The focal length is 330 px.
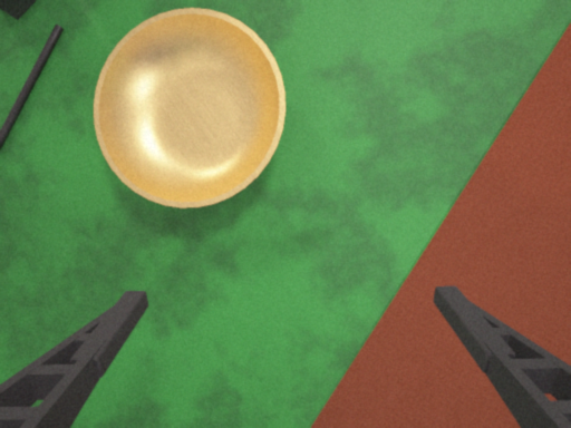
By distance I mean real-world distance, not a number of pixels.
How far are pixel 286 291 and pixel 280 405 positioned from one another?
2.67 inches

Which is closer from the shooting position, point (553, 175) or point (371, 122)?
point (371, 122)

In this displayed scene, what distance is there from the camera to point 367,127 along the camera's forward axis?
188 mm

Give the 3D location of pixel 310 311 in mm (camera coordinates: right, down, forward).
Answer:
(15, 57, 192)

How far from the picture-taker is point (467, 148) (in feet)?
0.598

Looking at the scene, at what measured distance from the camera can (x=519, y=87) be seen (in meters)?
0.179

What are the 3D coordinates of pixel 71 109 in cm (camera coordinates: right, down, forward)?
(-13.5, -6.6, 20.7)

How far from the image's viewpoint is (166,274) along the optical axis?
0.201 m

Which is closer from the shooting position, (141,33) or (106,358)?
(106,358)

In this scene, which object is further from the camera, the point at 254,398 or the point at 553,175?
the point at 553,175

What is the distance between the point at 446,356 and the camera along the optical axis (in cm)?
87.4

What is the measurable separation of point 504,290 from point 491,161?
0.341 meters

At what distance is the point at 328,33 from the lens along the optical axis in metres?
0.190

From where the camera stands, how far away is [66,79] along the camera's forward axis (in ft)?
0.680

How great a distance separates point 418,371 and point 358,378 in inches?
6.37

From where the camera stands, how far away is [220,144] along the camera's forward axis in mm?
193

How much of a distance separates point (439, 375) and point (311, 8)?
96.6 cm
